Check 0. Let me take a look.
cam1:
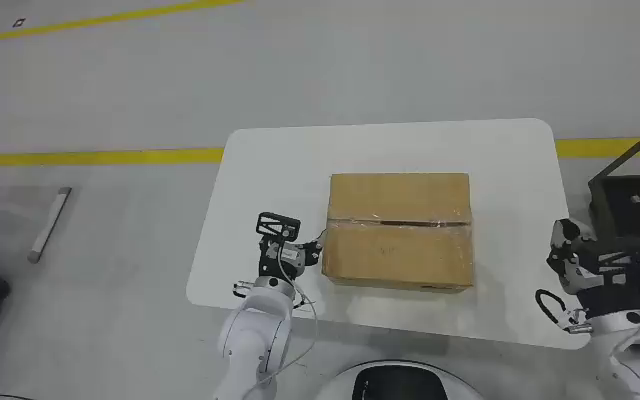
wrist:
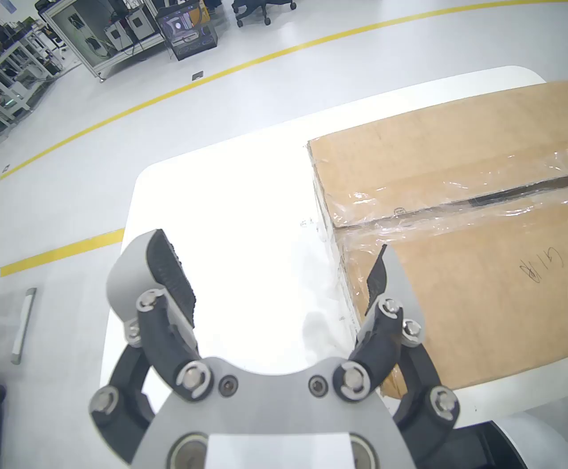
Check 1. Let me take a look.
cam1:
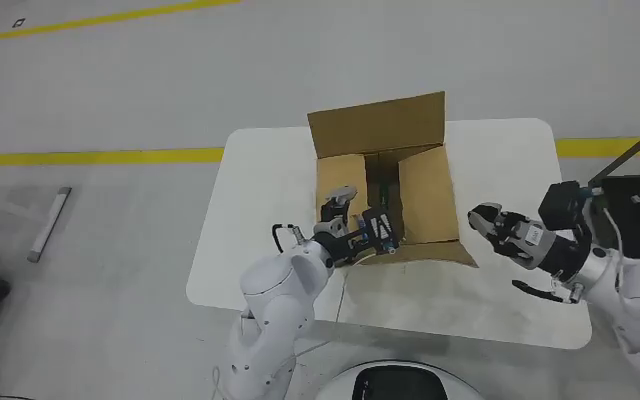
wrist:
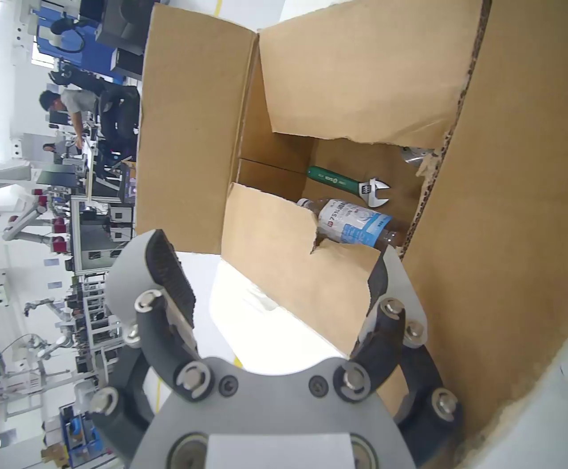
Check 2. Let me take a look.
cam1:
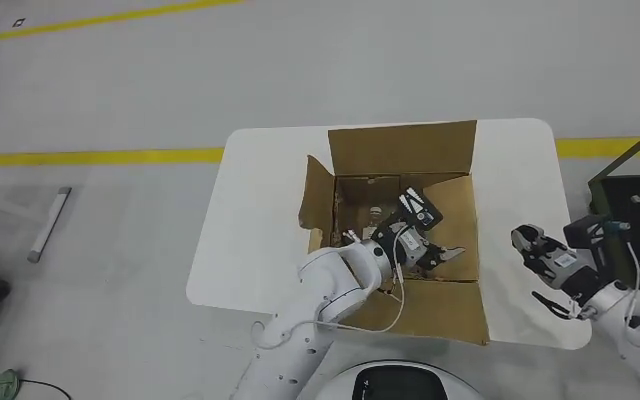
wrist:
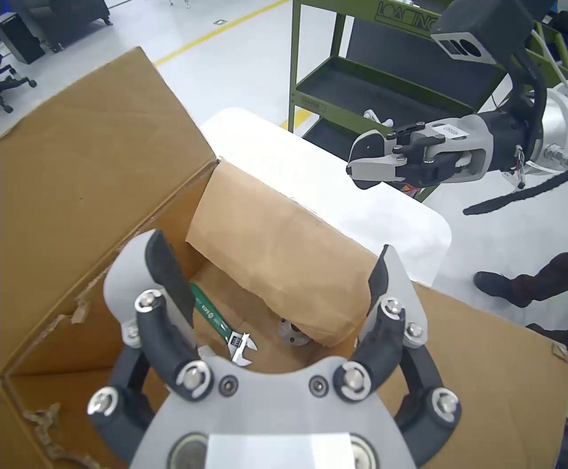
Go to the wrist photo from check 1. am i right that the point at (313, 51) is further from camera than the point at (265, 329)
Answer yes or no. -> No.
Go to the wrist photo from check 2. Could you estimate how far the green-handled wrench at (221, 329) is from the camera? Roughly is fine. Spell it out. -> Twelve inches.
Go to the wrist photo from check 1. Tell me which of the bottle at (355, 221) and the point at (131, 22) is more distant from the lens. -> The point at (131, 22).
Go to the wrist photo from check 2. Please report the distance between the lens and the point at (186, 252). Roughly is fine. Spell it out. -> Eleven inches.
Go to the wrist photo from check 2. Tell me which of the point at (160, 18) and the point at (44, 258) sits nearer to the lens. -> The point at (44, 258).
